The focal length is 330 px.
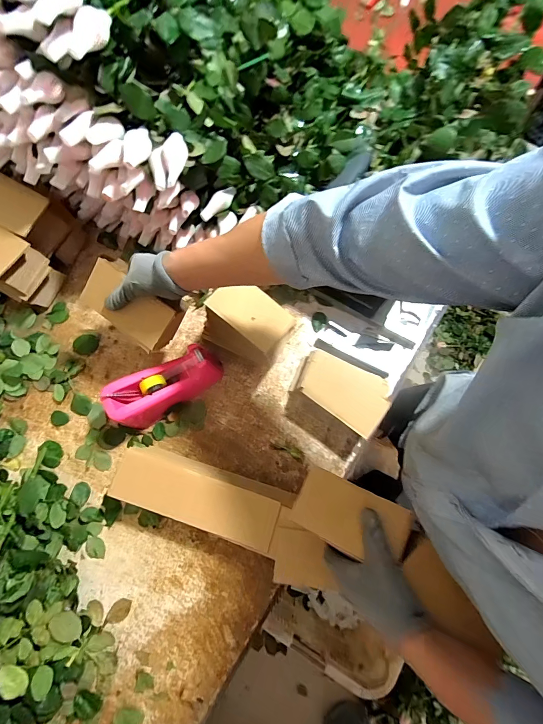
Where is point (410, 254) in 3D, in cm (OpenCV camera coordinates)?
(10.9, -8.4, 25.6)

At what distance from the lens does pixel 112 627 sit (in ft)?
1.802

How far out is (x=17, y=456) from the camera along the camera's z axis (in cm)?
62.2

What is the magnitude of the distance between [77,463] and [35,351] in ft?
0.803

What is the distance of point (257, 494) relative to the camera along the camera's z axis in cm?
54.8

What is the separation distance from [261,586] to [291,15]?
3.597 ft

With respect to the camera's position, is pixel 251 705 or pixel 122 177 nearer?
pixel 122 177

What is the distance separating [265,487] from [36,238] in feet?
2.072

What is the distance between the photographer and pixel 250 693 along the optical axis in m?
1.199

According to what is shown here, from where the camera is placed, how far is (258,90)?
0.654 m

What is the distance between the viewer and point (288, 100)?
0.695m

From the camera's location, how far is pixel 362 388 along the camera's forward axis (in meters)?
0.591

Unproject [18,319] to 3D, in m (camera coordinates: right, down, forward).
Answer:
(-0.529, -0.088, 0.688)

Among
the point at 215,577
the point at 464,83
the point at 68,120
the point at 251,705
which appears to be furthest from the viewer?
the point at 251,705

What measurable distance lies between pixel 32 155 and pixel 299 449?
66.9cm

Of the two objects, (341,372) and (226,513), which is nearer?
(226,513)

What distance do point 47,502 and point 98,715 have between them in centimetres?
33.9

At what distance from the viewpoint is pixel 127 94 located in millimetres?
464

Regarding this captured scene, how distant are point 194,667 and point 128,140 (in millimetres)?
828

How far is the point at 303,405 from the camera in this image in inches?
25.57

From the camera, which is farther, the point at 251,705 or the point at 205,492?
the point at 251,705

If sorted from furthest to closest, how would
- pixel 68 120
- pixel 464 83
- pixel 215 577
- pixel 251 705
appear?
pixel 251 705 > pixel 464 83 > pixel 215 577 > pixel 68 120

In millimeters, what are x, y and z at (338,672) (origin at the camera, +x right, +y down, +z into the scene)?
(184, 856, 905)
